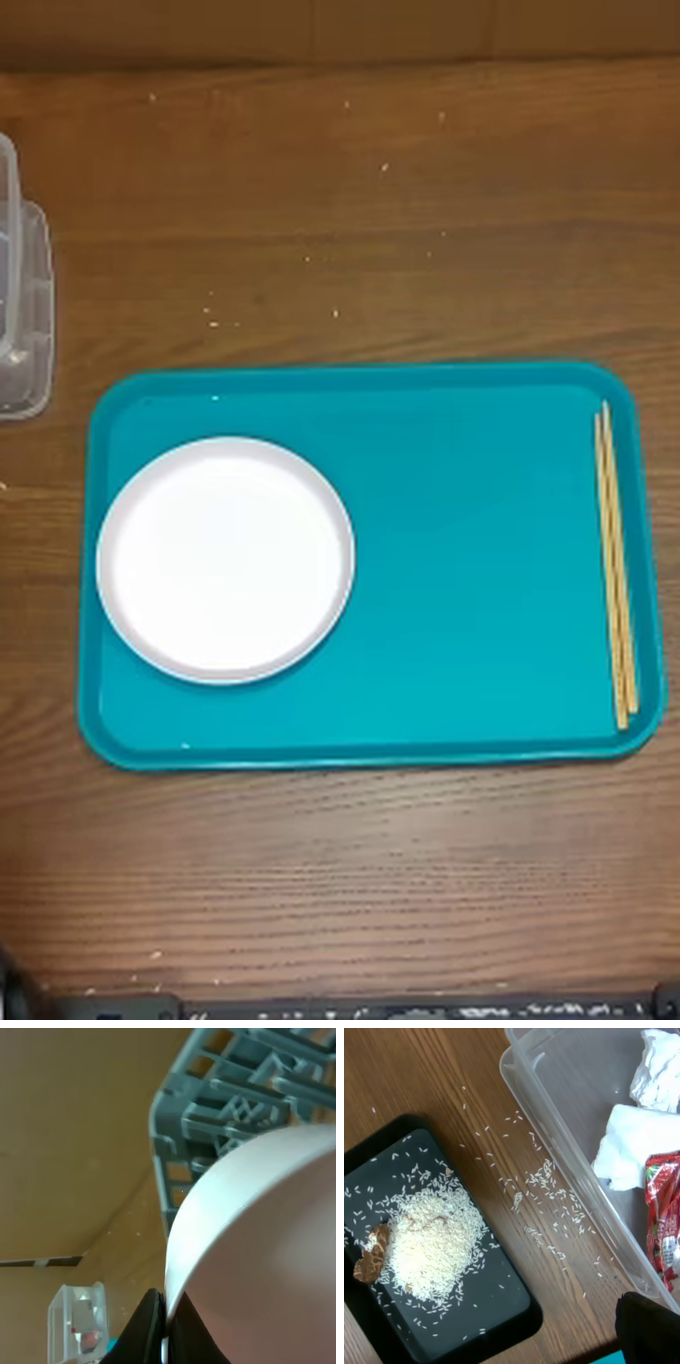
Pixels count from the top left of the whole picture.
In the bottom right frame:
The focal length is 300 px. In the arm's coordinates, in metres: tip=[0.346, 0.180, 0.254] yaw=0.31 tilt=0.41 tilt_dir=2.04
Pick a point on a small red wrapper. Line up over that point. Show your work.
Small red wrapper: at (667, 1206)
Spot straight below the gripper: (488, 1214)
Offset right in the image: about 0.176 m
Offset up in the image: about 0.016 m
Image right, in the arm's axes = (cos(yaw), sin(yaw)) = (cos(0.31), sin(0.31)) = (0.952, 0.305)
Image up, in the arm's axes = (-sin(yaw), cos(yaw)) = (-0.305, 0.952)
Move = offset right * image right + offset up * image up = 0.176 * (0.952, 0.305) + 0.016 * (-0.305, 0.952) = (0.163, 0.069) m
Goal = tip + move = (0.346, 0.180) + (0.163, 0.069) = (0.509, 0.249) m
Length of the move = sqrt(0.163^2 + 0.069^2) = 0.177 m
Lined up before the move (within 0.02 m)? 0.177 >= 0.02, so no
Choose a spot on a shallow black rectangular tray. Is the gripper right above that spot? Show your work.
Shallow black rectangular tray: at (495, 1299)
Spot straight below the gripper: (488, 1214)
Offset right in the image: about 0.010 m
Offset up in the image: about -0.101 m
Image right, in the arm's axes = (cos(yaw), sin(yaw)) = (cos(0.31), sin(0.31)) = (0.952, 0.305)
Image up, in the arm's axes = (-sin(yaw), cos(yaw)) = (-0.305, 0.952)
Move = offset right * image right + offset up * image up = 0.010 * (0.952, 0.305) + (-0.101) * (-0.305, 0.952) = (0.040, -0.093) m
Goal = tip + move = (0.346, 0.180) + (0.040, -0.093) = (0.386, 0.087) m
Length of the move = sqrt(0.040^2 + (-0.093)^2) = 0.101 m
Lined up (within 0.02 m)? 0.101 >= 0.02, so no
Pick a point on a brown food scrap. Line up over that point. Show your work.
Brown food scrap: at (373, 1257)
Spot straight below the gripper: (488, 1214)
Offset right in the image: about -0.132 m
Offset up in the image: about -0.050 m
Image right, in the arm's axes = (cos(yaw), sin(yaw)) = (cos(0.31), sin(0.31)) = (0.952, 0.305)
Image up, in the arm's axes = (-sin(yaw), cos(yaw)) = (-0.305, 0.952)
Move = offset right * image right + offset up * image up = -0.132 * (0.952, 0.305) + (-0.050) * (-0.305, 0.952) = (-0.110, -0.088) m
Goal = tip + move = (0.346, 0.180) + (-0.110, -0.088) = (0.236, 0.092) m
Length of the move = sqrt((-0.110)^2 + (-0.088)^2) = 0.141 m
Lined up before the move (within 0.02 m)? 0.141 >= 0.02, so no
